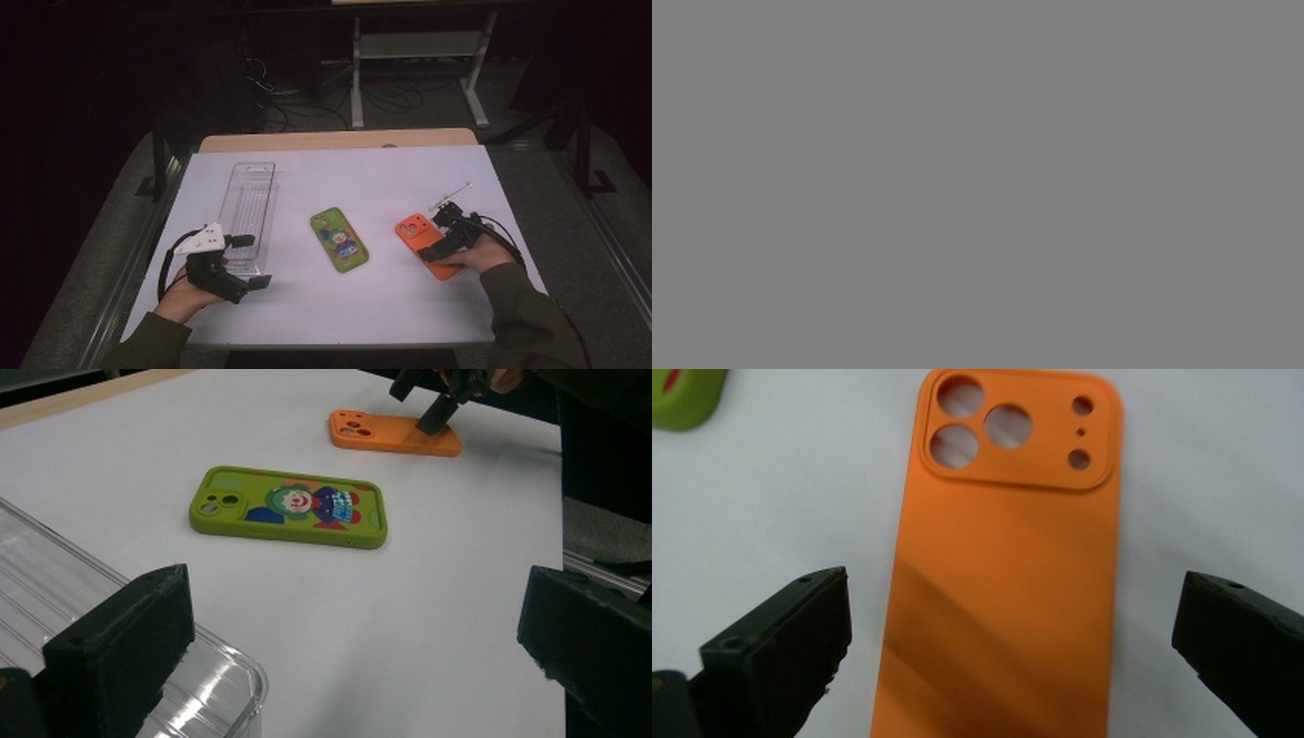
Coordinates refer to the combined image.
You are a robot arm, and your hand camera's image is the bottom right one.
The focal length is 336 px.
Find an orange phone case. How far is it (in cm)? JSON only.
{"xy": [1007, 560], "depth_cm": 11.2}
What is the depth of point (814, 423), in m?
0.132
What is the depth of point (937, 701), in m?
0.108
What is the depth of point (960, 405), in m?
0.123
